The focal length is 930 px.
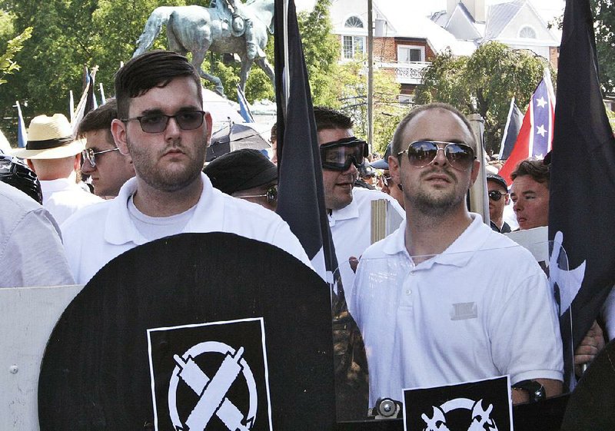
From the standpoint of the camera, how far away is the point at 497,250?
2.31 meters

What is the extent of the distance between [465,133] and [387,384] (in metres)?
0.98

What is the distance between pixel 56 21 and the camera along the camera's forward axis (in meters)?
33.3

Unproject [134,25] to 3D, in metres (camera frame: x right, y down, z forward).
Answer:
(-5.73, -6.30, 30.77)

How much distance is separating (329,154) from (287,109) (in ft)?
3.54

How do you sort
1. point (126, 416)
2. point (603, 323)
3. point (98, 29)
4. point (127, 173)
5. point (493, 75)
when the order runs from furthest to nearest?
point (493, 75), point (98, 29), point (127, 173), point (603, 323), point (126, 416)

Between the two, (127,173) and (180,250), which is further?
(127,173)

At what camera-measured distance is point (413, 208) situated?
8.94 feet

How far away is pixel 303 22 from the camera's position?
32688 mm

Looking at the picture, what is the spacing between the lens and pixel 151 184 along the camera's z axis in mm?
2582

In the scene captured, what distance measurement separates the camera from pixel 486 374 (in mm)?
2219

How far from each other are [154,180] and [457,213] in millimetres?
866

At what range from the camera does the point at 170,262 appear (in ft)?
6.51

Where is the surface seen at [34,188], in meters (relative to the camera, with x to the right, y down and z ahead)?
(-0.83, -0.08, 2.80)

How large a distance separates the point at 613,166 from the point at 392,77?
4181cm

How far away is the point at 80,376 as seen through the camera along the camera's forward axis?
194cm

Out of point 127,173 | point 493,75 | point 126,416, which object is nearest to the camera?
point 126,416

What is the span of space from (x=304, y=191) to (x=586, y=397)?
1.21 m

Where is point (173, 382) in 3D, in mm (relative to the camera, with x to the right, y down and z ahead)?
(-280, 350, 1934)

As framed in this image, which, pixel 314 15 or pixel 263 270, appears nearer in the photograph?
pixel 263 270

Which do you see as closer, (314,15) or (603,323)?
(603,323)

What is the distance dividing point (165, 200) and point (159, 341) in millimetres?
738

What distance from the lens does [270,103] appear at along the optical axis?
26859mm
